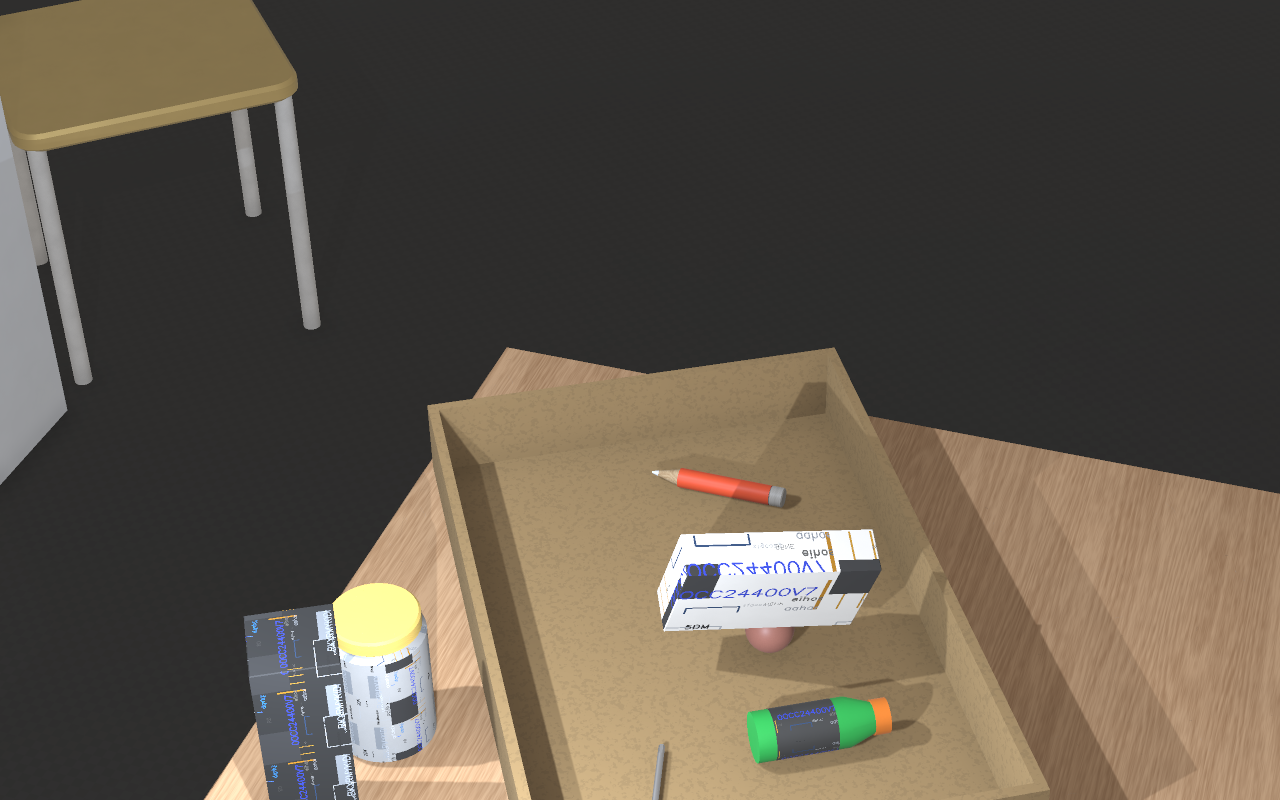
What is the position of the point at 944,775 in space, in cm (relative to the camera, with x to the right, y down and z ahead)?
(24.9, 30.7, 185.8)

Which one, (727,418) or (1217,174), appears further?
(1217,174)

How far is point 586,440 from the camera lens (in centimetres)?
220.7

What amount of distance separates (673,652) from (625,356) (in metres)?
1.723

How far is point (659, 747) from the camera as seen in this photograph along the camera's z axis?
1.877 metres

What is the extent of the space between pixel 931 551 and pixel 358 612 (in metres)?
0.501

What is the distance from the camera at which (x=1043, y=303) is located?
3.775 metres

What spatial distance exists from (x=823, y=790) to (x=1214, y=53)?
2.953 metres

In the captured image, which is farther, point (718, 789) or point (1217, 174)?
point (1217, 174)

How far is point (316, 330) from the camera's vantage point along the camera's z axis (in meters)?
3.754

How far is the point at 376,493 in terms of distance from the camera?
3.410 meters

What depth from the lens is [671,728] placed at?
1907 mm

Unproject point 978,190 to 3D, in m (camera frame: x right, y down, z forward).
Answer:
(0.605, -0.374, 4.063)

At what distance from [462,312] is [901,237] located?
778mm

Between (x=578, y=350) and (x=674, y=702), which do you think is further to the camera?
(x=578, y=350)

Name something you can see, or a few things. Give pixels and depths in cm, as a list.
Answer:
- box (300, 704): 171.4 cm
- marker (725, 486): 213.8 cm

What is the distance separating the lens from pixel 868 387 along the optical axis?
3598 mm

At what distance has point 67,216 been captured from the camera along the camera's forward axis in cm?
405.2
